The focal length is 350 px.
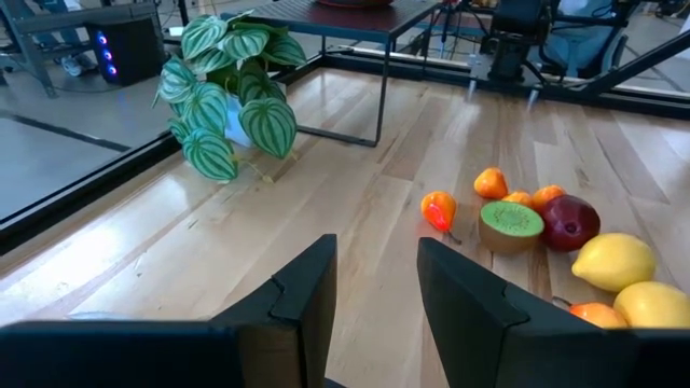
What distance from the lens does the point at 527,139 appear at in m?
0.497

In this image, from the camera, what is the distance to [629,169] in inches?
17.21

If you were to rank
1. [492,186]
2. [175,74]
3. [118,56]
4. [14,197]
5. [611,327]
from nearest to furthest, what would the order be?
1. [611,327]
2. [492,186]
3. [175,74]
4. [14,197]
5. [118,56]

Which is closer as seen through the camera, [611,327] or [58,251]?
[611,327]

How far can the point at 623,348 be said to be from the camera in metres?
0.037

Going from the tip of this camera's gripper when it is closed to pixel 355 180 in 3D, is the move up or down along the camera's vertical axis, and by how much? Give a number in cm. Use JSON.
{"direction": "up", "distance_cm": 3.8}

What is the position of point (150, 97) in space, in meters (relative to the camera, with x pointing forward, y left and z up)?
(2.899, 1.649, 0.835)

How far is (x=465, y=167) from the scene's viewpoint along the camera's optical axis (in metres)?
0.420

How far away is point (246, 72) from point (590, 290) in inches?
14.62

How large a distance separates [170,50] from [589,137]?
4.121 m

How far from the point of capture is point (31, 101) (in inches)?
106.21

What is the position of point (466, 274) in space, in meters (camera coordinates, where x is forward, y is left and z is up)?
(0.078, -0.027, -0.017)

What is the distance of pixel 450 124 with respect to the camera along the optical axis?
0.528 meters

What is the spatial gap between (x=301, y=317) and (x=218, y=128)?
314 mm

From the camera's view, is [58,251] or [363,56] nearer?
[58,251]

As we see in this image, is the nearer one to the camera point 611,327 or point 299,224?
point 611,327

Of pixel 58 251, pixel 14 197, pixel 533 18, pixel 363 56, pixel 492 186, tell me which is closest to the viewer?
pixel 58 251

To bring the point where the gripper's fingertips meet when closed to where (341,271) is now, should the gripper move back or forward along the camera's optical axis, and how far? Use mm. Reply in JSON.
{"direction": "forward", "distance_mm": 167}

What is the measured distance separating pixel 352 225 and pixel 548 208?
0.170 meters

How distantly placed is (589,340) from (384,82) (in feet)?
1.295

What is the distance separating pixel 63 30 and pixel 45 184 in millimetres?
1761

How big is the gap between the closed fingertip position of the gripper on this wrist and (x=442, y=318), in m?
0.030

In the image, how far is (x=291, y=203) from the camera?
34.7 cm

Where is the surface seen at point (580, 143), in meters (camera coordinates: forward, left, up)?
(0.495, -0.333, 0.076)

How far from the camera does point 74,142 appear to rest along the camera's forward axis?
7.182ft

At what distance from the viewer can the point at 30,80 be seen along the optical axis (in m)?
3.052

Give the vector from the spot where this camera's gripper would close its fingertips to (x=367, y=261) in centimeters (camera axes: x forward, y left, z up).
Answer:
(17.6, -0.6, -3.3)
